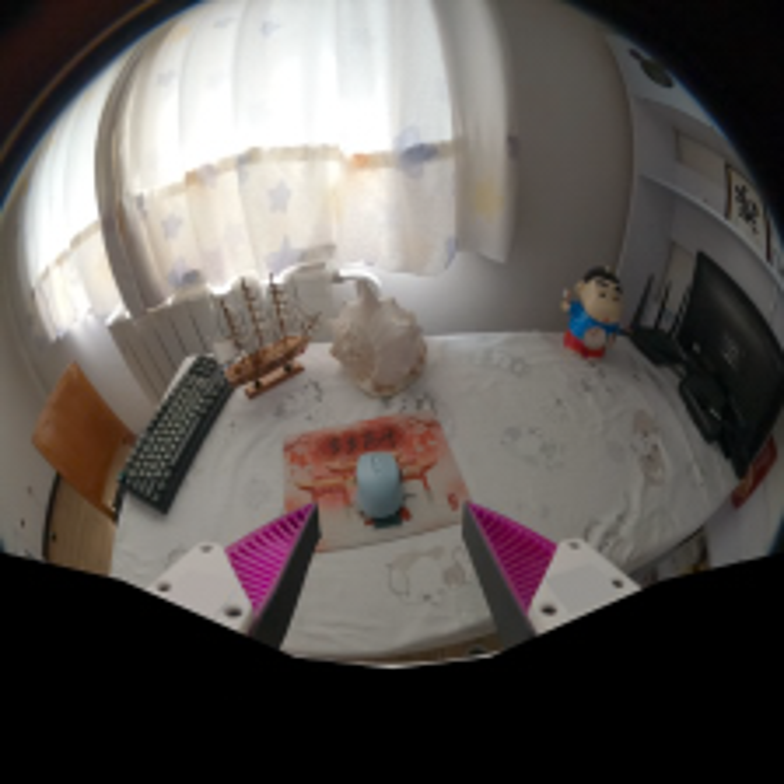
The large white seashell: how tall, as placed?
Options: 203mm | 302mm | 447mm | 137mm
137mm
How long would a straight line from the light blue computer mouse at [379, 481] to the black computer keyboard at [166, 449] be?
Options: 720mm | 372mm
372mm
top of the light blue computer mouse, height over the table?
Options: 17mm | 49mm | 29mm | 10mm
49mm
